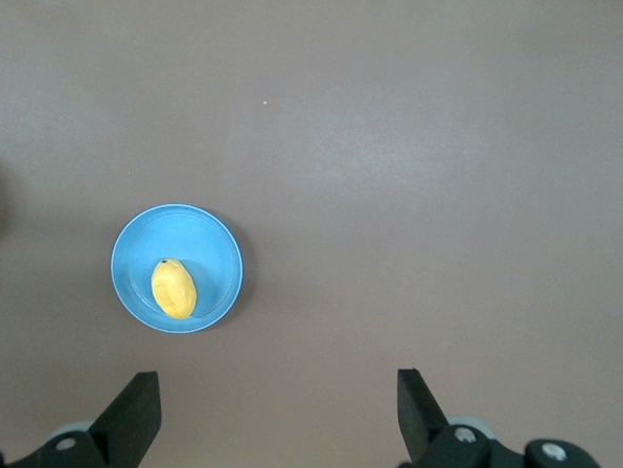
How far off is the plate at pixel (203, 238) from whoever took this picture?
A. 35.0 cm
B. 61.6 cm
B. 61.6 cm
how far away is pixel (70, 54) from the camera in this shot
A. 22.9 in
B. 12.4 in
A. 22.9 in
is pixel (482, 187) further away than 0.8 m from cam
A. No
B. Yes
A. No
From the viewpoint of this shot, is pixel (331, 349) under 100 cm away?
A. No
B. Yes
B. Yes
